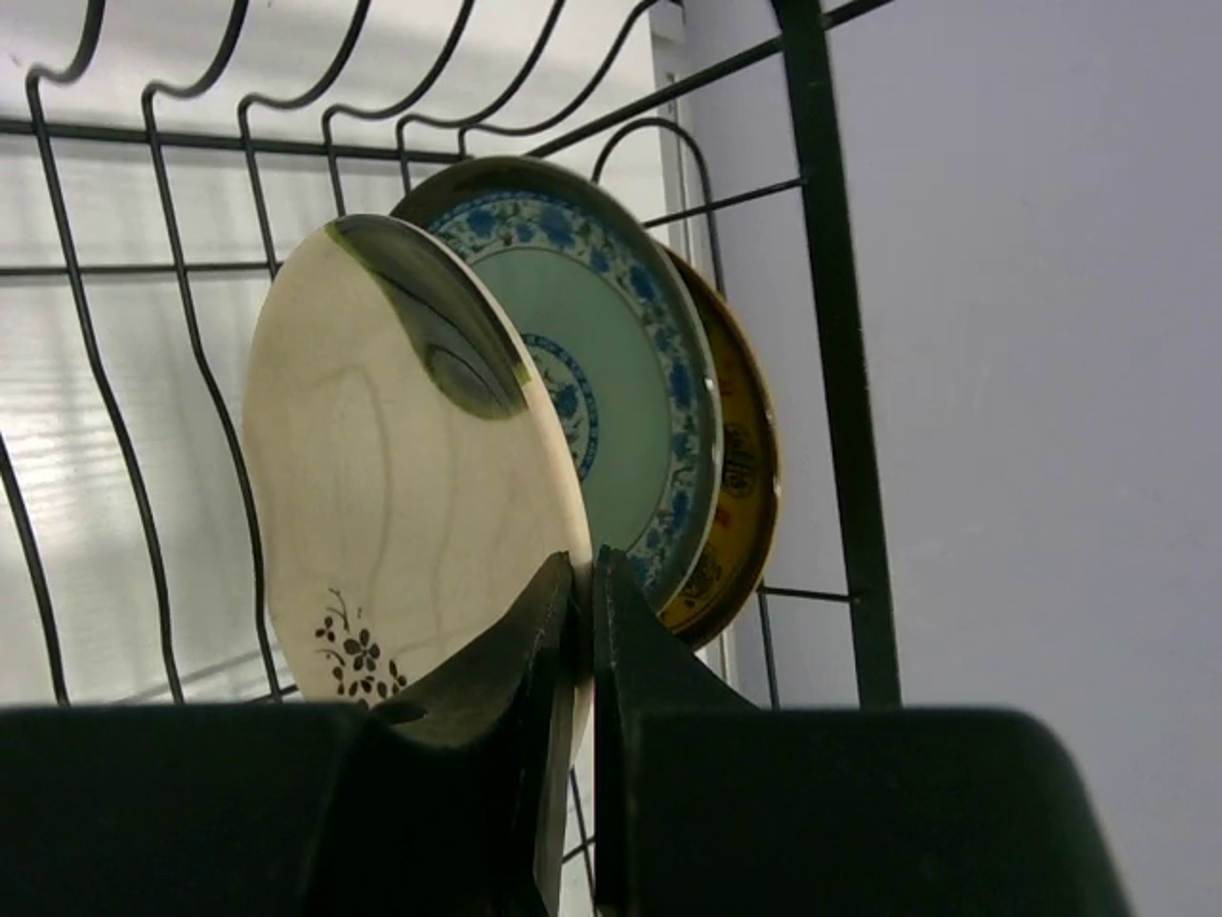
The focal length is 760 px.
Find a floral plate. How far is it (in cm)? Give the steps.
Position in the image: (600, 306)
Edge pixels: (483, 158), (707, 525)
Size in pixels = sqrt((707 - 483)^2 + (525 - 158)^2) = 430 px
Physical size: about 12.1 cm
Distance from the camera = focal length * physical size / size in pixels = 760 * 12.1 / 430 = 21.4 cm
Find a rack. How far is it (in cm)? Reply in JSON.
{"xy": [833, 268], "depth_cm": 22.0}
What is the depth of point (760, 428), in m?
0.209
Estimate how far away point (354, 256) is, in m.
0.178
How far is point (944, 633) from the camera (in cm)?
38.0
